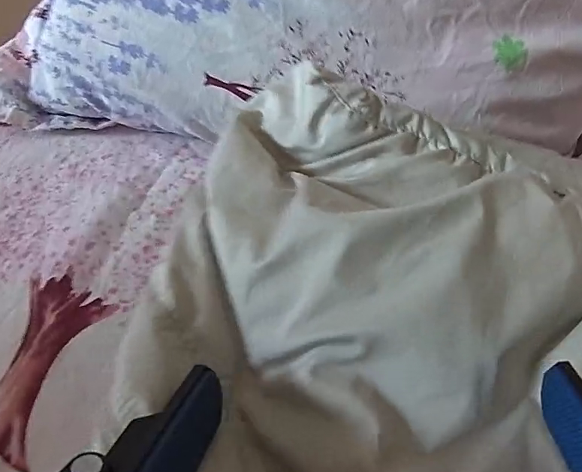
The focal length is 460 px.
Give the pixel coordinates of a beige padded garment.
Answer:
[423, 325]

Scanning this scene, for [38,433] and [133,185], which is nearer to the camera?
[38,433]

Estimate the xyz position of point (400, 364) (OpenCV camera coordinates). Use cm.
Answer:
(3.1, 3.8, 12.9)

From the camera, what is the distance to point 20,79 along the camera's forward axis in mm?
282

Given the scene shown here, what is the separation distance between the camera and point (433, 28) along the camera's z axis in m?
0.233

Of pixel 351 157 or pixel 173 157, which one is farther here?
pixel 173 157

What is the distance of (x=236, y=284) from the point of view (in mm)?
149

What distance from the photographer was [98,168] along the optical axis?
0.269 m

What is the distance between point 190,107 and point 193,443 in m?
0.211

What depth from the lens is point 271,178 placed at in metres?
0.160

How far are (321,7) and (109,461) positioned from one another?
233 mm

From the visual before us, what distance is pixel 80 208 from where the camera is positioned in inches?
9.61

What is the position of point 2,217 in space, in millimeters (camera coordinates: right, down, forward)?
(-168, -12, 228)

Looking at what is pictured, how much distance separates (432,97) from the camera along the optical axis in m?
0.247

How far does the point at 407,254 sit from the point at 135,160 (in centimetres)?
20.5

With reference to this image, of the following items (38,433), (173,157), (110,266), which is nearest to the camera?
(38,433)

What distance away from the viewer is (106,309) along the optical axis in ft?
0.684

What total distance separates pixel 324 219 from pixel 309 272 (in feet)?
0.055
